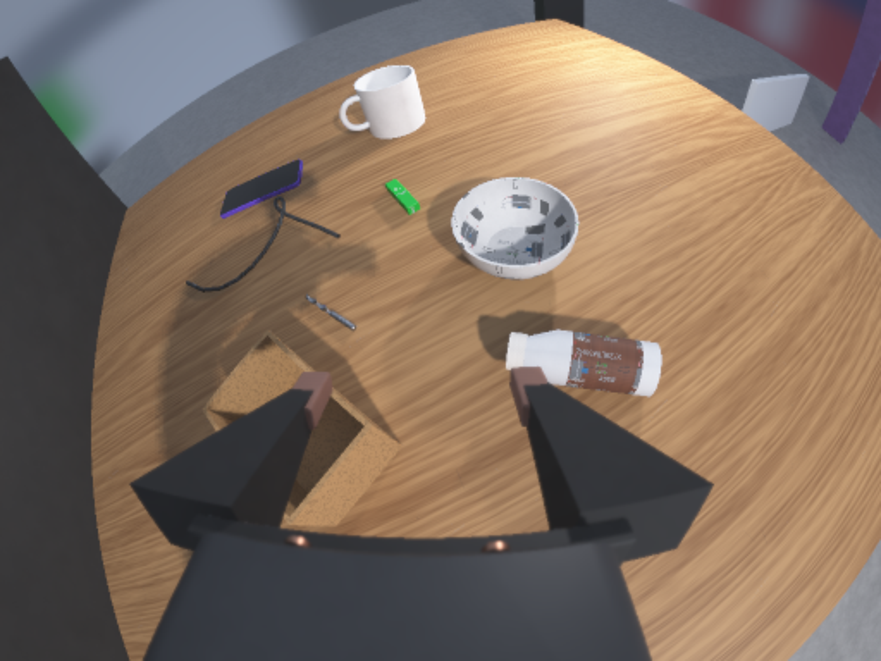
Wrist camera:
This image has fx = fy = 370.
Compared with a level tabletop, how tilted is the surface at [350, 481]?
90 degrees
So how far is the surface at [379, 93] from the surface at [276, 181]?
0.202 m
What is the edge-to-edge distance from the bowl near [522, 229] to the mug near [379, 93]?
0.224 m
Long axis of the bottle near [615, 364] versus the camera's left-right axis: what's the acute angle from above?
13 degrees
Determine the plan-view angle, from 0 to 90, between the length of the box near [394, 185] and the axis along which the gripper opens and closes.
60 degrees
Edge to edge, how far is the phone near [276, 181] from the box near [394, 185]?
0.151 m
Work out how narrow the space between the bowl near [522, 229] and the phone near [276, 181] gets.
0.278 m
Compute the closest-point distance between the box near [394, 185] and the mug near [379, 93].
0.120 m
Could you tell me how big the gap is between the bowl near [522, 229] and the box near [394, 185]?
0.071 m
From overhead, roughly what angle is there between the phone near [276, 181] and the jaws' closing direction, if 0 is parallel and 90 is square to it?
11 degrees
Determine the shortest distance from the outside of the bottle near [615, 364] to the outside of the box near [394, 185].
0.200 m
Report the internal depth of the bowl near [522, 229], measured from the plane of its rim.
0.044 m
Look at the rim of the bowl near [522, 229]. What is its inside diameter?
0.112 m
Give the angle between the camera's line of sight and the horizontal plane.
60 degrees
